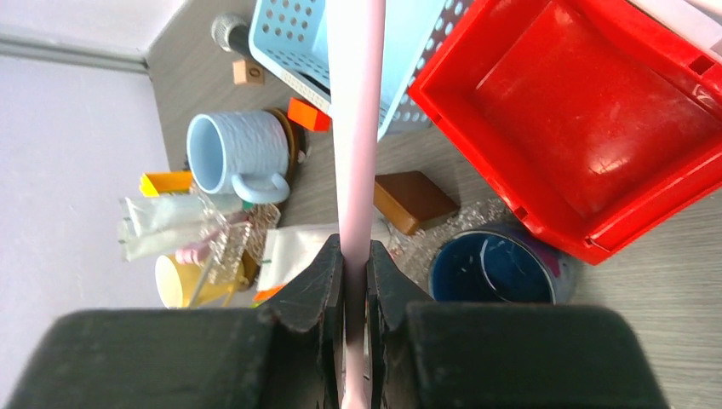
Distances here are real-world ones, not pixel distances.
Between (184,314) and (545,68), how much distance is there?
31.9cm

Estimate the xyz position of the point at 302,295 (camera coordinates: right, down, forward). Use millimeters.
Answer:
(-14, 21, 88)

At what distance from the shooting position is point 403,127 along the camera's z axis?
0.320 m

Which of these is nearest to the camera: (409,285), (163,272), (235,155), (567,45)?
(409,285)

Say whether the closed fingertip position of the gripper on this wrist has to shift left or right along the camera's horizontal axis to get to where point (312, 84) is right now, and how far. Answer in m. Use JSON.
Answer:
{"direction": "left", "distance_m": 0.045}

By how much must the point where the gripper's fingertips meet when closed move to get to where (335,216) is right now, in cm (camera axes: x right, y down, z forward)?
(-3.2, -0.4, 31.0)

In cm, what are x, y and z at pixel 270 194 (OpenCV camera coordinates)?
(-10.5, -1.3, 41.6)

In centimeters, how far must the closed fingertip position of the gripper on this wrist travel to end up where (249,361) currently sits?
11.3

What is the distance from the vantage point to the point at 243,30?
0.484m

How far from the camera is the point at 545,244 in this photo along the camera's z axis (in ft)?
0.791

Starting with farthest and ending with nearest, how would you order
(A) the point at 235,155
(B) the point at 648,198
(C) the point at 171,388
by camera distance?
(A) the point at 235,155 > (B) the point at 648,198 > (C) the point at 171,388

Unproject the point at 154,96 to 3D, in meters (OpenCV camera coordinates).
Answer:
(-0.435, -0.227, 0.762)

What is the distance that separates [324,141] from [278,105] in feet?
0.325

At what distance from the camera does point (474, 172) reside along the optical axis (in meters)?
0.335

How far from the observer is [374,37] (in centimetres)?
7.3

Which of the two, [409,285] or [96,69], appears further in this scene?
[96,69]

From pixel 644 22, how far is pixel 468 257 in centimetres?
18.4

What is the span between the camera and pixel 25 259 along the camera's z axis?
637 mm

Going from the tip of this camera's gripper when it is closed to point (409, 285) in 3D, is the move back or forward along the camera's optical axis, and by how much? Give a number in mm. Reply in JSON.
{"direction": "back", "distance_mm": 55}

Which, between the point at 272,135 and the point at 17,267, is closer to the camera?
the point at 272,135

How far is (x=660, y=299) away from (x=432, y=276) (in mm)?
160

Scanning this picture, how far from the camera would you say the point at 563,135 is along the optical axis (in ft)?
0.929

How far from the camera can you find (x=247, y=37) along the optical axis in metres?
0.476

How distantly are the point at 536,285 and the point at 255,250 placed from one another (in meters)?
0.376

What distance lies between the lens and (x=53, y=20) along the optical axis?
0.637m

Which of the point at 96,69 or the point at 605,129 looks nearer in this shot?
the point at 605,129

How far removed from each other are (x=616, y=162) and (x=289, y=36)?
0.345 metres
